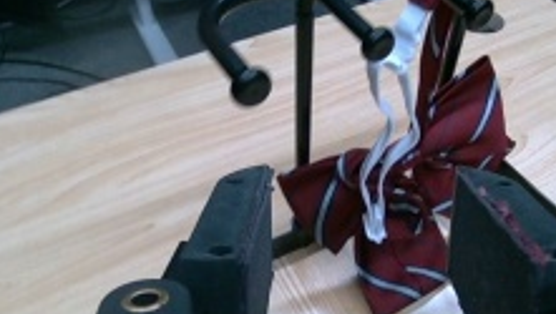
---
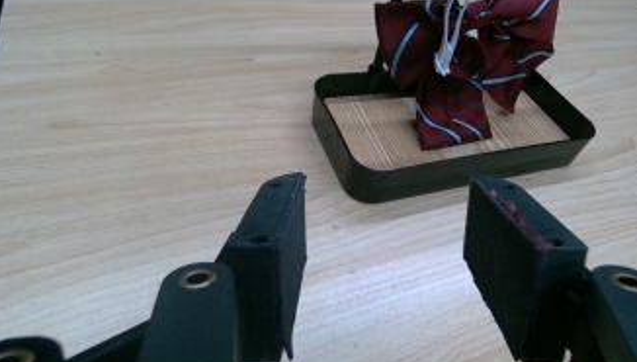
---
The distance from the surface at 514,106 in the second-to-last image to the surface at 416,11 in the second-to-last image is 27.7 cm.
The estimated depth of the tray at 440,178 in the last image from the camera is 26.9 cm.
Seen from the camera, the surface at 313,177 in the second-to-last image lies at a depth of 28.2 cm.
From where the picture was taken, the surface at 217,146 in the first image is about 42.5 cm away.
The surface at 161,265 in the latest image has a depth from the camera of 22.2 cm.
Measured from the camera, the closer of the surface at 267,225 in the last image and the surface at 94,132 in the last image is the surface at 267,225 in the last image.
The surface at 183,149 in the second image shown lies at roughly 27.7 cm from the camera.
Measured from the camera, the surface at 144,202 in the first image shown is 38.7 cm away.
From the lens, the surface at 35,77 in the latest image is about 30.5 cm away.
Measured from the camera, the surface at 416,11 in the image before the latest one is 20.9 cm away.
